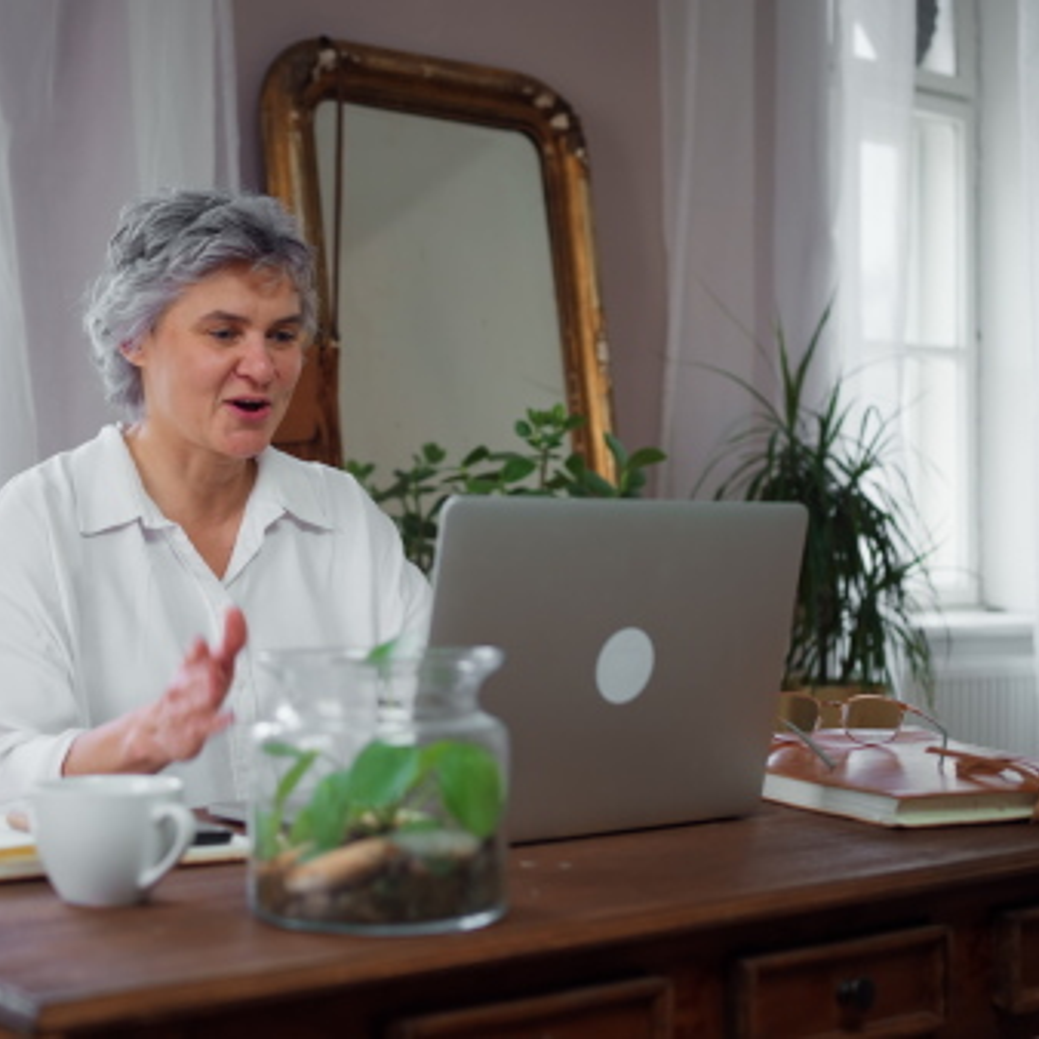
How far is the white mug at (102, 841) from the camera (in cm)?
121.0
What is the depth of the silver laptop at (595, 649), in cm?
146.5
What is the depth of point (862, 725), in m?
2.08
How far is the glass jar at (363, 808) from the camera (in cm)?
114.8
